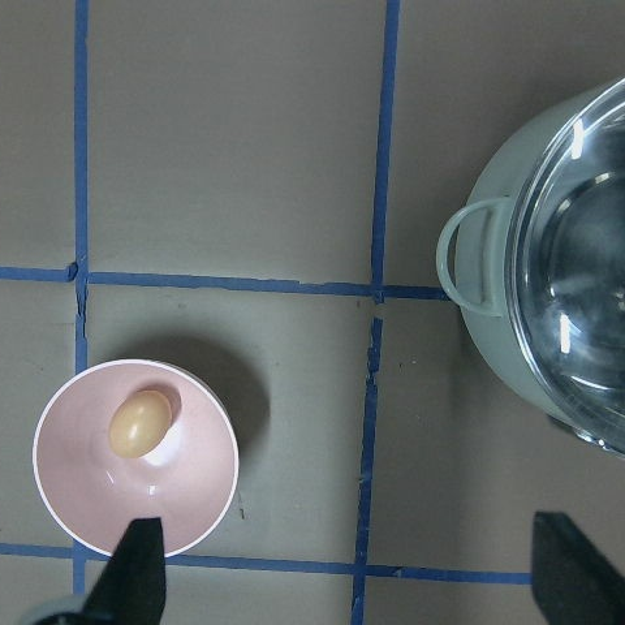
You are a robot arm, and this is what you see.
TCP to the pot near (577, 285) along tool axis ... 289 millimeters
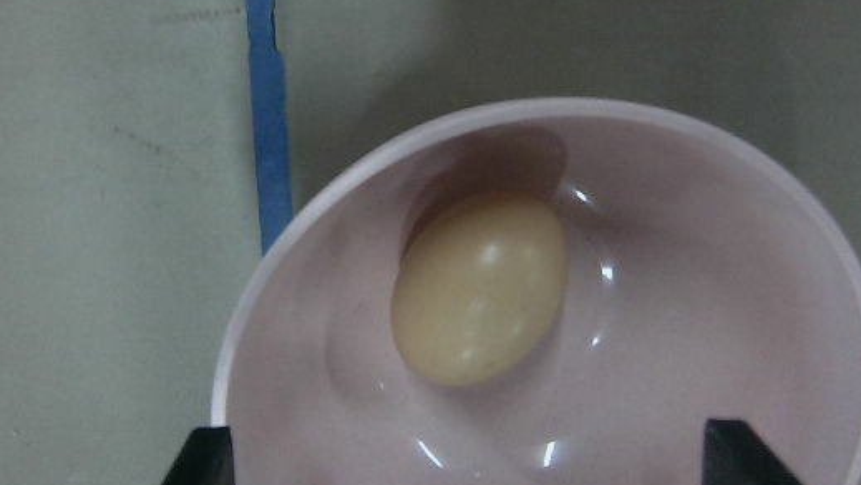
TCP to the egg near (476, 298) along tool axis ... 36 millimeters
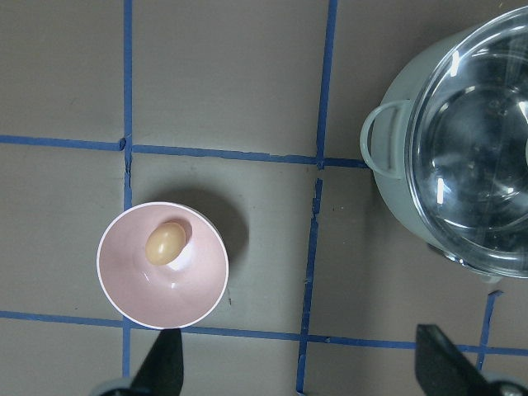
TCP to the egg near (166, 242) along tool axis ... 293 millimeters
